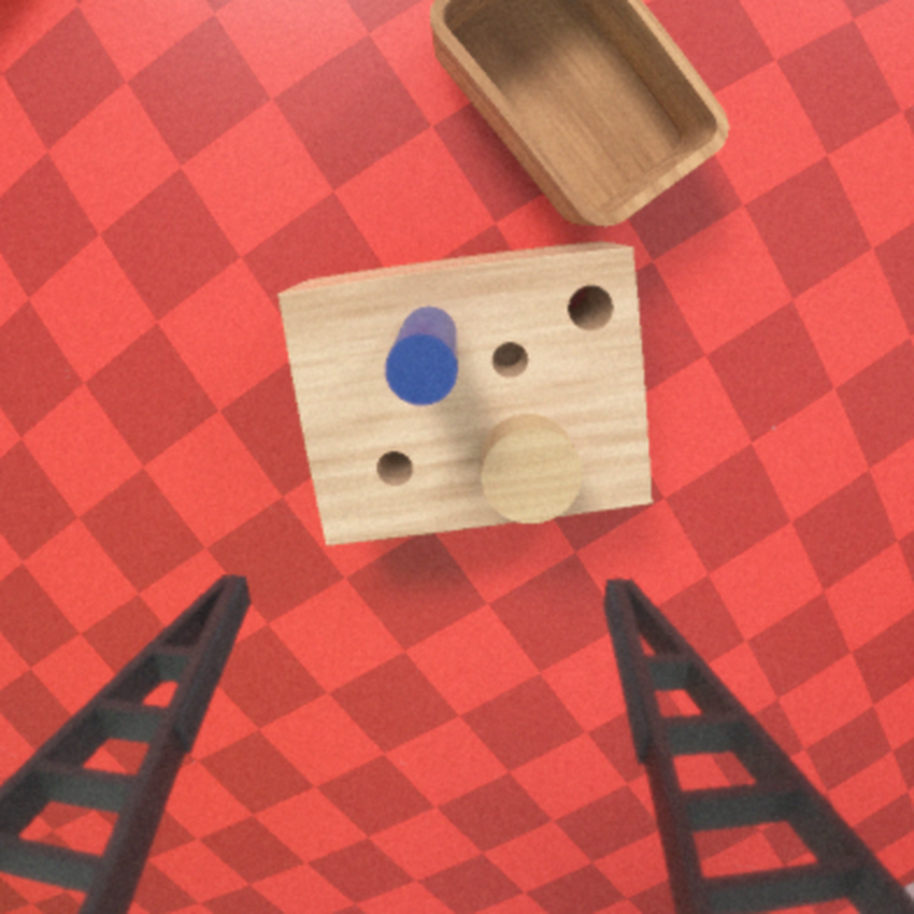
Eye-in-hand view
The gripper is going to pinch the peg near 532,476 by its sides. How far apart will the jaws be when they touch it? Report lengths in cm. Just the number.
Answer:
3
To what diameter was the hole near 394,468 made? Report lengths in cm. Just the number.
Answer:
1
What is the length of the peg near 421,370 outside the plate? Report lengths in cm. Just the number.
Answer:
5
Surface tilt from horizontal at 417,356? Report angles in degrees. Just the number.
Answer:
0
